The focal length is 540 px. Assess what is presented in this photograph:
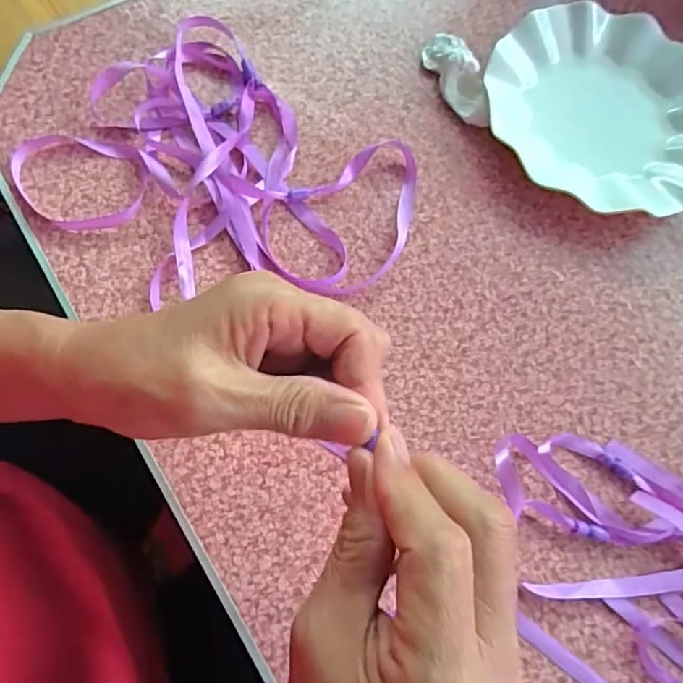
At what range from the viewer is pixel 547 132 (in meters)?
0.406

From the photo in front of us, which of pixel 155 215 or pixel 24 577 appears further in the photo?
pixel 155 215

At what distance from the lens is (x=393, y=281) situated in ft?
1.216

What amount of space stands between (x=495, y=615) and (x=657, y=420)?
0.798 ft

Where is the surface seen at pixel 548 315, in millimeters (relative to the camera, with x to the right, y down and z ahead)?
(141, -18, 373)

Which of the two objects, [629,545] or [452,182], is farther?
[452,182]

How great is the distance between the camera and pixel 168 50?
0.402 meters

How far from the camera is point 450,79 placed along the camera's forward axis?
404 millimetres

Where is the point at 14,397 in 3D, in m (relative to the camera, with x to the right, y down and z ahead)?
(-0.141, 0.024, 0.233)

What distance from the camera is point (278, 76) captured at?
1.351ft

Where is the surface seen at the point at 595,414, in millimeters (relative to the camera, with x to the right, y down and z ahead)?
(163, 46, 355)

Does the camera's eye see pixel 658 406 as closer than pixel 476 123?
Yes

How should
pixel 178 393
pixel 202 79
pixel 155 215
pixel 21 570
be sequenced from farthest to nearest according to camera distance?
pixel 202 79 → pixel 155 215 → pixel 21 570 → pixel 178 393

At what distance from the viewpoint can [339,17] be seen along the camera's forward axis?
43.3cm

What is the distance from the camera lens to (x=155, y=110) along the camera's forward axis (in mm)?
390

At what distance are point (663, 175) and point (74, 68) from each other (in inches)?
17.51

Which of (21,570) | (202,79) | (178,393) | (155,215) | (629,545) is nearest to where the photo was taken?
(178,393)

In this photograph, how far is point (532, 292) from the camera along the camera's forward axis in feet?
1.237

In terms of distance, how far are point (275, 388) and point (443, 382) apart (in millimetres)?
175

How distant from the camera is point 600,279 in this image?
0.383 m

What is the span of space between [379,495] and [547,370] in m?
0.218

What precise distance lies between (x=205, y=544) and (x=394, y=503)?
0.568ft

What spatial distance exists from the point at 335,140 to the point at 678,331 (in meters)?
0.277
